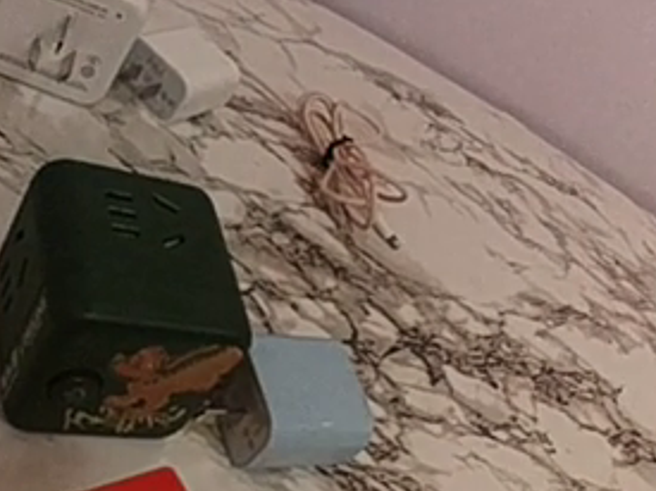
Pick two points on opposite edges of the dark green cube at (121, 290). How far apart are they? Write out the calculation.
True size ≈ 7.5 cm
Edge pixels: (121, 170), (121, 434)
Size in pixels = 434 - 170 = 264 px
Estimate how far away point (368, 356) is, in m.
0.328
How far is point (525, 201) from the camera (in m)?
0.532
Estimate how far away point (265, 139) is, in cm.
39.1
